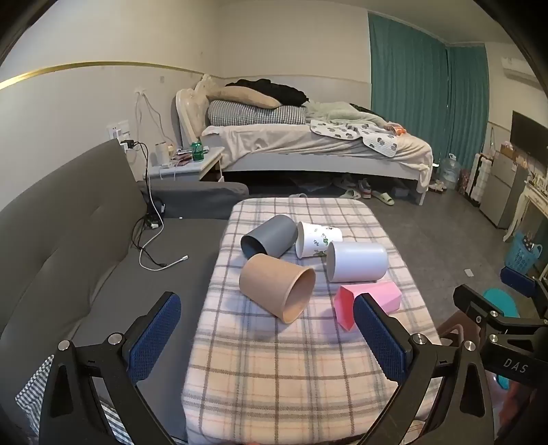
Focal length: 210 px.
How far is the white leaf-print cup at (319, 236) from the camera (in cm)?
40.6
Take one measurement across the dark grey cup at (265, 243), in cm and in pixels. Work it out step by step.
Physical size ~ 12.0 cm
Endpoints: (244, 257), (295, 225)
Apparent size = sqrt((295 - 244)**2 + (257 - 225)**2) = 60 px
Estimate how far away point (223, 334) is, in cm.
28.4
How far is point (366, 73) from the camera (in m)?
2.079
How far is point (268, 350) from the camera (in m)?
0.263
